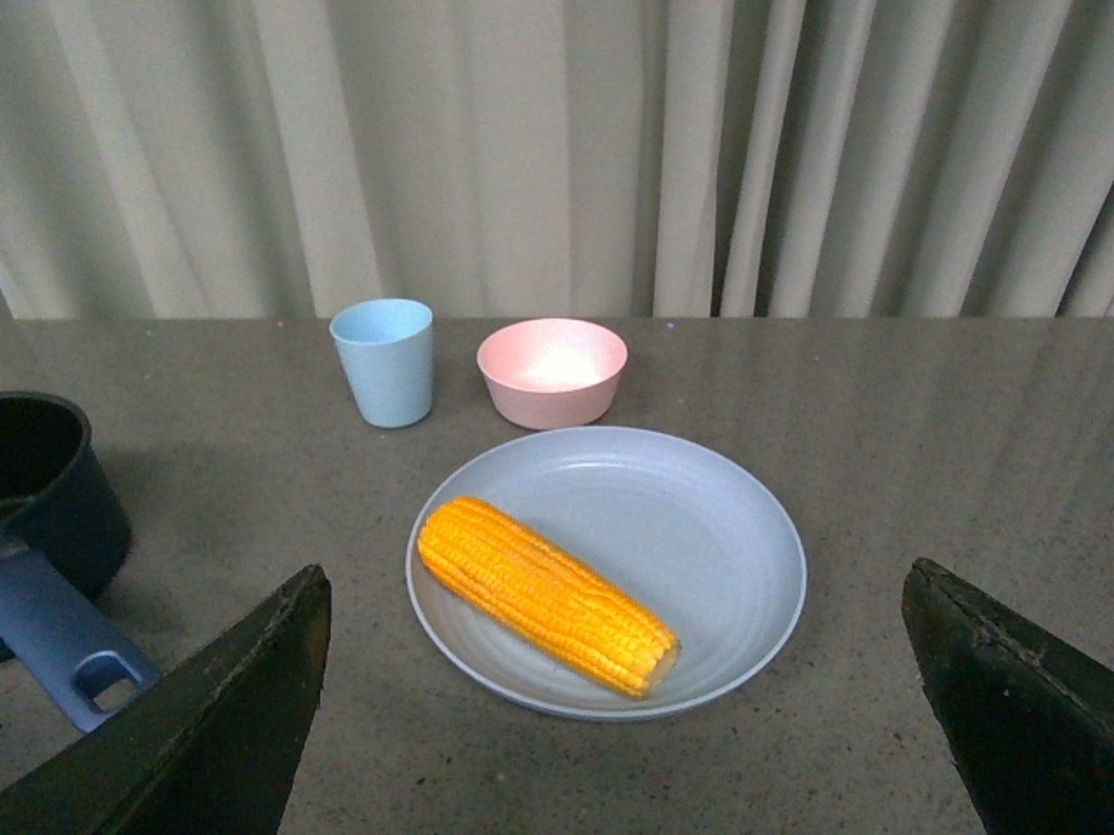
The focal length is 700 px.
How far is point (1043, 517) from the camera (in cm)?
46.6
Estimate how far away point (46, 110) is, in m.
0.656
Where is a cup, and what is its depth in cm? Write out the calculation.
Pixel: (401, 369)
Edge pixels: (382, 300), (382, 427)
Size in the image = 427 - 300 = 127 px
Real size ≈ 10.3 cm
Distance from the camera = focal length · real size / size in the image = 700 · 10.3 / 127 = 56.8 cm
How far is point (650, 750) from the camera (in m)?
0.329
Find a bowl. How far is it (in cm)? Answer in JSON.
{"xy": [550, 369], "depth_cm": 61.4}
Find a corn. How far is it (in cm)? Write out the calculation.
Pixel: (484, 555)
Edge pixels: (428, 518), (667, 674)
Size in the image = √((667 - 428)² + (674 - 518)²) = 285 px
Real size ≈ 15.7 cm
Distance from the camera = focal length · real size / size in the image = 700 · 15.7 / 285 = 38.6 cm
